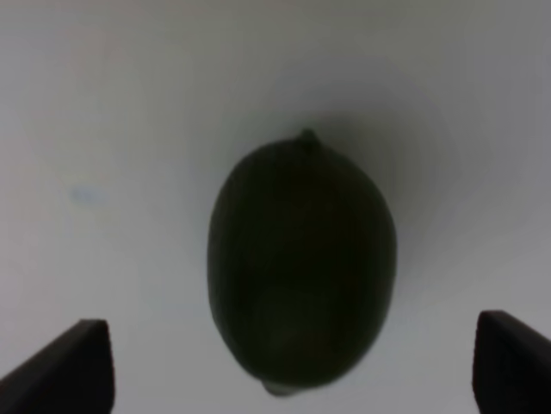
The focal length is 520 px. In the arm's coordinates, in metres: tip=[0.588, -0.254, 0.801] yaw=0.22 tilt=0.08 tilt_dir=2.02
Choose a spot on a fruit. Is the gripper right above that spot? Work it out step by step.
Fruit: at (301, 268)
Spot straight below the gripper: (291, 292)
Gap right in the image ~ 0.002 m
Gap up in the image ~ 0.006 m
Image right, in the arm's axes = (cos(yaw), sin(yaw)) = (cos(0.22), sin(0.22)) = (0.976, 0.218)
Image up, in the arm's axes = (-sin(yaw), cos(yaw)) = (-0.218, 0.976)
Move = gap right * image right + gap up * image up = 0.002 * (0.976, 0.218) + 0.006 * (-0.218, 0.976) = (0.001, 0.006) m
Goal = tip + move = (0.588, -0.254) + (0.001, 0.006) = (0.589, -0.248) m
Length of the move = sqrt(0.001**2 + 0.006**2) = 0.006 m
Lined up (within 0.02 m)? 0.006 < 0.02, so yes
